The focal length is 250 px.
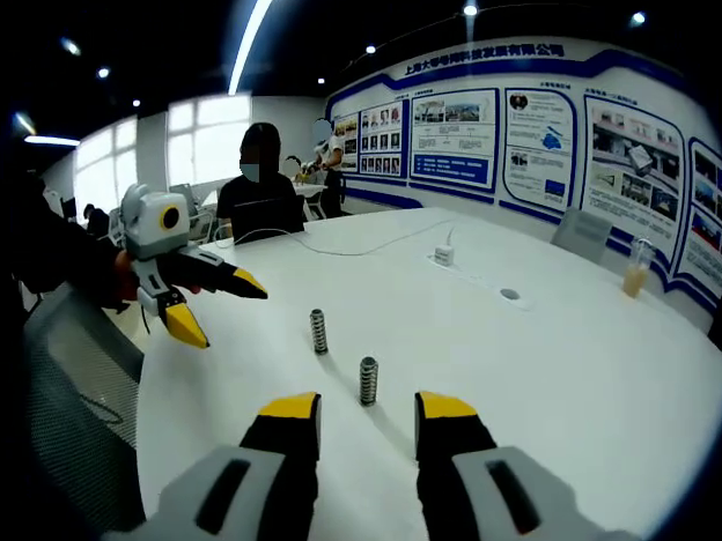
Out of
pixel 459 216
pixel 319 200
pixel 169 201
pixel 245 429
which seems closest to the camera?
pixel 245 429

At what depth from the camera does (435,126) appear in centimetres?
230.6

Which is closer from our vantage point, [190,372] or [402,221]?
[190,372]

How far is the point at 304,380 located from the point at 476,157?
97.78 inches

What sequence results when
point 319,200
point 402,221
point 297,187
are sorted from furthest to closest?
point 319,200 → point 297,187 → point 402,221

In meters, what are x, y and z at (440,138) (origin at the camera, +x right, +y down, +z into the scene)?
(0.863, -1.481, 2.317)

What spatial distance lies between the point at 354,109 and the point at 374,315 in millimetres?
4215

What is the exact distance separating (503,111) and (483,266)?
2.065 metres

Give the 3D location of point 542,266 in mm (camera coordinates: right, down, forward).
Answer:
(488, -16, 527)

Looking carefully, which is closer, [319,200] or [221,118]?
[319,200]

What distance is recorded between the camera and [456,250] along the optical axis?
604 mm

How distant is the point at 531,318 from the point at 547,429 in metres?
0.214

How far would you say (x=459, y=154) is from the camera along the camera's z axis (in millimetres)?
2176

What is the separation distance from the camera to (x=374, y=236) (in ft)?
2.279

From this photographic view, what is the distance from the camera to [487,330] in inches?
11.98

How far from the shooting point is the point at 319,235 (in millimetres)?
711

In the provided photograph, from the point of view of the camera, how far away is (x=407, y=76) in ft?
7.761

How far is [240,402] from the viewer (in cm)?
19.7

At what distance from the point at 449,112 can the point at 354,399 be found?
277.9cm

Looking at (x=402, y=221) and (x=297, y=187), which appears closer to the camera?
(x=402, y=221)

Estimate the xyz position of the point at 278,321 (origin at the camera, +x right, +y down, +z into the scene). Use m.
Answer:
(-0.118, 0.073, 0.328)

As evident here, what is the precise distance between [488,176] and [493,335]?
222.0 centimetres

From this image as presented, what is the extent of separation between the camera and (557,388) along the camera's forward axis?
0.189 meters
